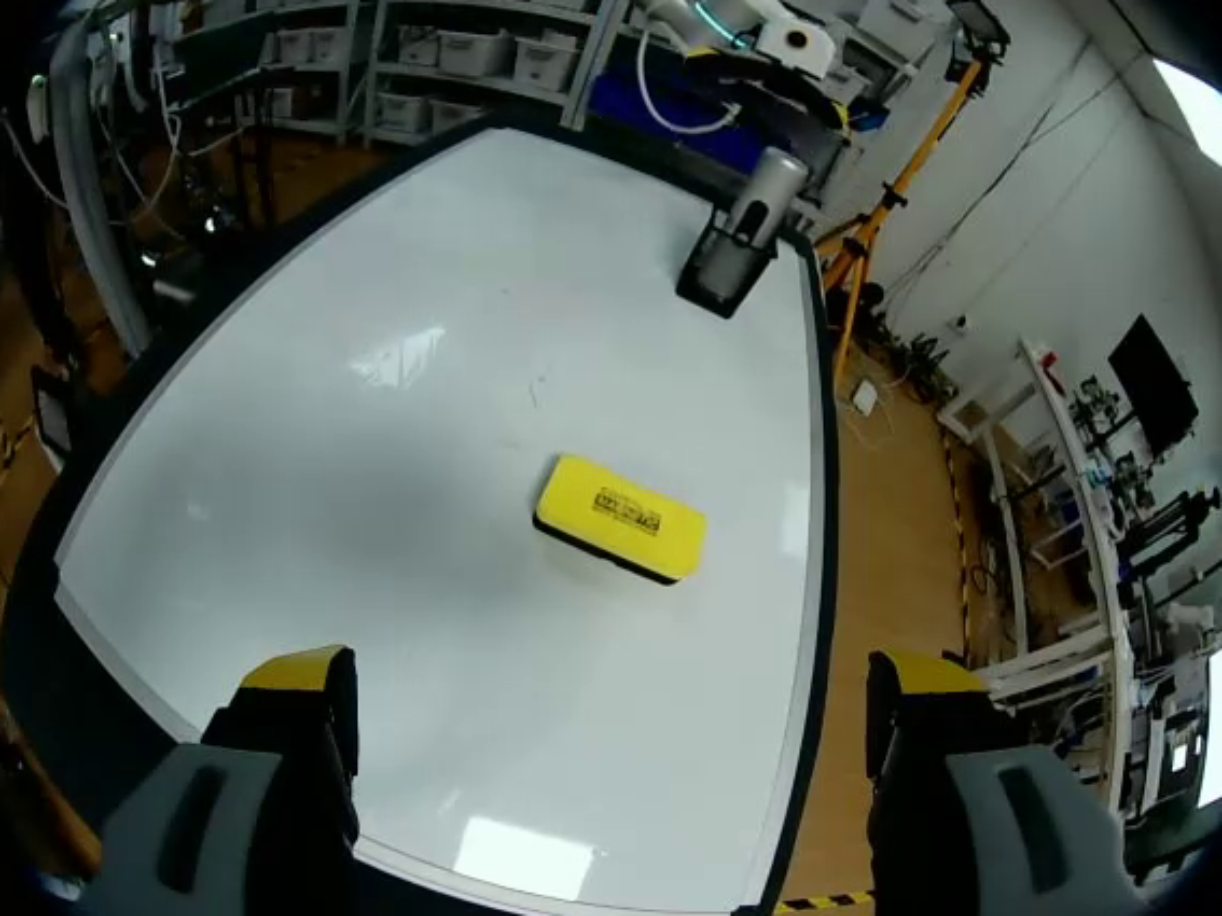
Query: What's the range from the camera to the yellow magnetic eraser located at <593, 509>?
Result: about 28.9 centimeters
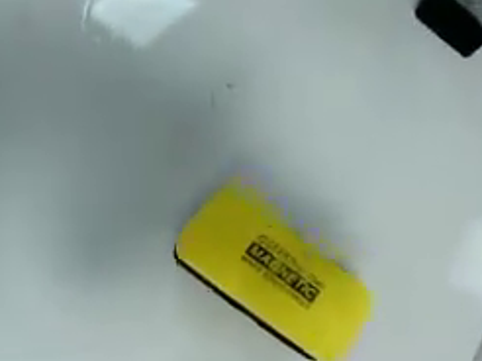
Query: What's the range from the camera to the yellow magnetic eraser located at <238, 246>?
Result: about 21.6 centimeters
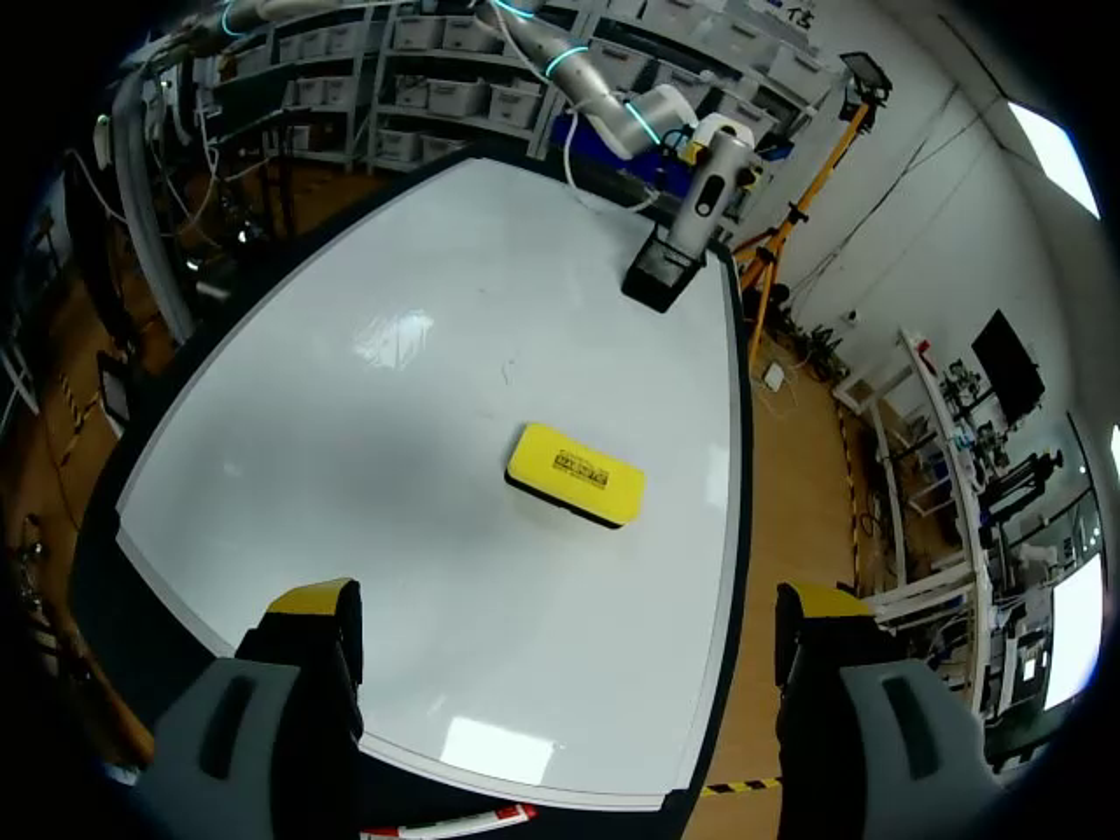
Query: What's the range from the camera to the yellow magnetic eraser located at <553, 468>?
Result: about 28.9 centimeters
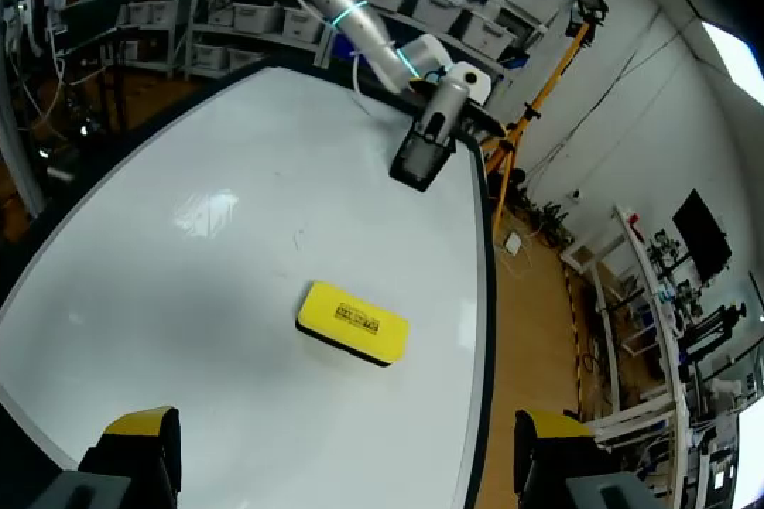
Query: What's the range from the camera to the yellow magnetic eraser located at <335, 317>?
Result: about 28.9 centimeters
